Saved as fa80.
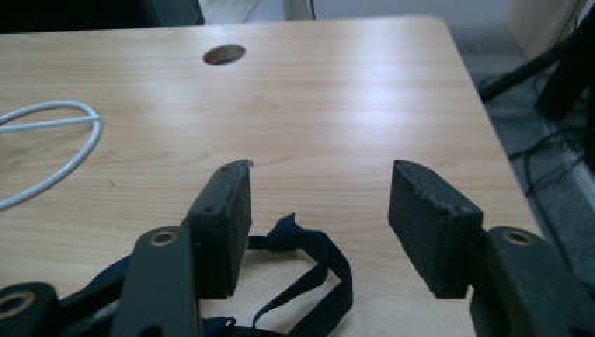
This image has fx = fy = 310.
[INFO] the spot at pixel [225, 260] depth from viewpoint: 73 millimeters
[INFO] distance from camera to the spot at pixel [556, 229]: 888 millimeters
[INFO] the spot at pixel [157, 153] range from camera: 243 millimeters
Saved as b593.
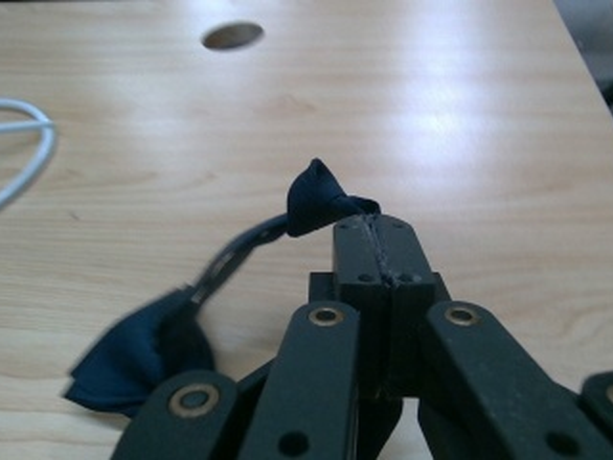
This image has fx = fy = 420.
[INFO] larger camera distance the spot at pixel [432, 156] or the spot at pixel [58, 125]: the spot at pixel [58, 125]
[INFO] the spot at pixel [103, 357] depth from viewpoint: 141 millimeters
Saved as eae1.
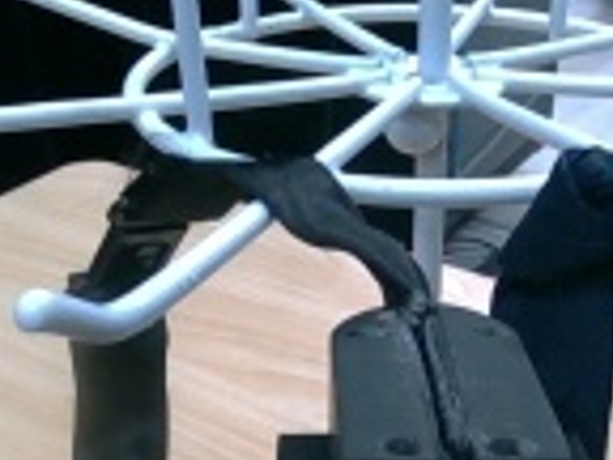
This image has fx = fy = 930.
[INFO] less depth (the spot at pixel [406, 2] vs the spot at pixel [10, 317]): the spot at pixel [10, 317]
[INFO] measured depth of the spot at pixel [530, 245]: 114 millimeters
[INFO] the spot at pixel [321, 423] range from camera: 388 millimeters
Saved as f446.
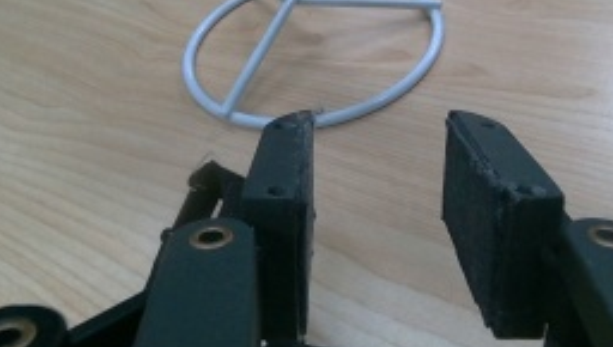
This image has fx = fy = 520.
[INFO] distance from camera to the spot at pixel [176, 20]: 311 millimeters
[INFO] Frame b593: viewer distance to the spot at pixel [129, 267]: 193 millimeters
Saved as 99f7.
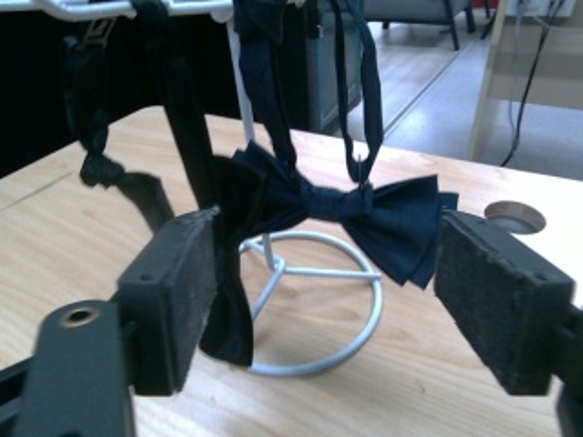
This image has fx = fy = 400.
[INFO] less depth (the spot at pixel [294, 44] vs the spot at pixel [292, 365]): the spot at pixel [292, 365]
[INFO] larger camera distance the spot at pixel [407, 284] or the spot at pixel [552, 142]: the spot at pixel [552, 142]
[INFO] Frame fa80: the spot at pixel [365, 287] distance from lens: 159 millimeters
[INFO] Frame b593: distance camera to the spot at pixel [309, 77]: 281 millimeters
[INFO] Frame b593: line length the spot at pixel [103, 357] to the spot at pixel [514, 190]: 184 millimeters
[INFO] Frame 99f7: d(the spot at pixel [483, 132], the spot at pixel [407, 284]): 1432 millimeters
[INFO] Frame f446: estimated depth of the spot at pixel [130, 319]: 68 millimeters
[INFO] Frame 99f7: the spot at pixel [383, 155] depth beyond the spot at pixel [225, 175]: 282 millimeters
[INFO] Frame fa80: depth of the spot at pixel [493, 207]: 183 millimeters
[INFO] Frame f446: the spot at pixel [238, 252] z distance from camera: 67 millimeters
